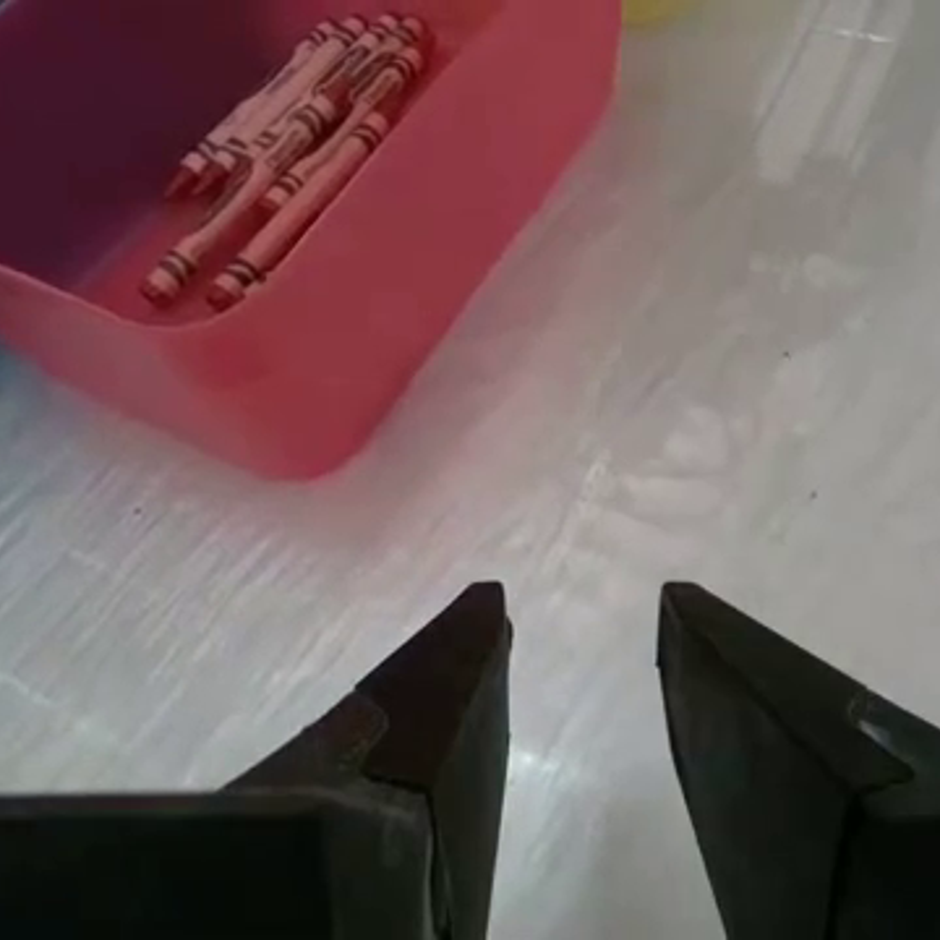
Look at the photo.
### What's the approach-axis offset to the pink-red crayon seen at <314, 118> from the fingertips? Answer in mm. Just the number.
187

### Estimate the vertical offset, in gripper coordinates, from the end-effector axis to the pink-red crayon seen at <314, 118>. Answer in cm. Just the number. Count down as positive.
-7

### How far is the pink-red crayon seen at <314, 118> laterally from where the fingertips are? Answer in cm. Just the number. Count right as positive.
-7

